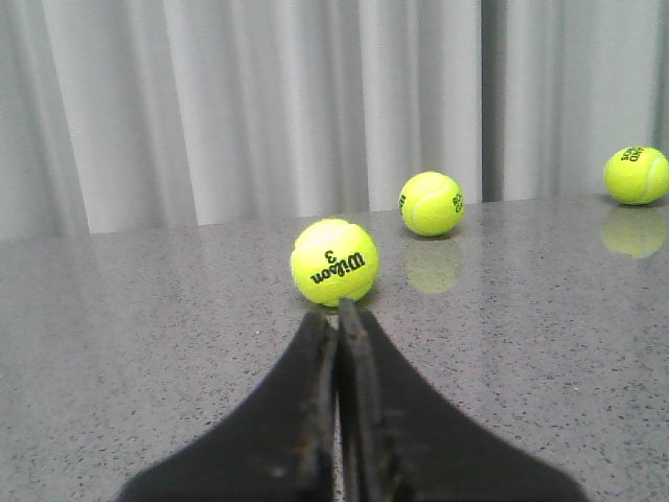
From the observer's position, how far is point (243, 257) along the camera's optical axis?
53.6 cm

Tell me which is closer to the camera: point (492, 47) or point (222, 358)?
point (222, 358)

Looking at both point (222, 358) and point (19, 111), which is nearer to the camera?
point (222, 358)

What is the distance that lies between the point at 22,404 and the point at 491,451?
33.1 centimetres

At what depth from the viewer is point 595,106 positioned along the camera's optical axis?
654mm

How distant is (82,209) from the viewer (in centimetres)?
68.1

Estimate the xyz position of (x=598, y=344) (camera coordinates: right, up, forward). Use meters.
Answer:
(0.162, -0.072, 0.317)

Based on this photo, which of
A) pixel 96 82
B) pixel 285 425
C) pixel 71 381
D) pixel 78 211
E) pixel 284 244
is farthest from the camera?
pixel 78 211

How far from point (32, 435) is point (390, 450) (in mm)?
287

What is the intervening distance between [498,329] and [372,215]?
330 millimetres

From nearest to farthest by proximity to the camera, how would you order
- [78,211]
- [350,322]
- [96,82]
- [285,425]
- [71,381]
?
[285,425], [350,322], [71,381], [96,82], [78,211]

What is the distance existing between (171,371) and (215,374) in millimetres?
31

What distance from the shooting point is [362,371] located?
0.089 metres

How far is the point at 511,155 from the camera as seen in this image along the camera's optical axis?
2.176 feet

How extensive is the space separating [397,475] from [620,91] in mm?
699

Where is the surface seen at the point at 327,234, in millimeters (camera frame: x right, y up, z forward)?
(-6, -5, 381)

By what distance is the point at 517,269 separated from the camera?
442mm

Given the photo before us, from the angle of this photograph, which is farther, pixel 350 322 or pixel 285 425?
pixel 350 322

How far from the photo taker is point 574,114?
66.6 cm

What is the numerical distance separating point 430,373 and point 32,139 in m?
0.617

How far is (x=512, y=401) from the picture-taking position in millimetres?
272

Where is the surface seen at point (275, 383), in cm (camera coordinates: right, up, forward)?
(-1.0, -2.6, 8.5)

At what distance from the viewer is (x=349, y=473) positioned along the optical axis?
10.1cm
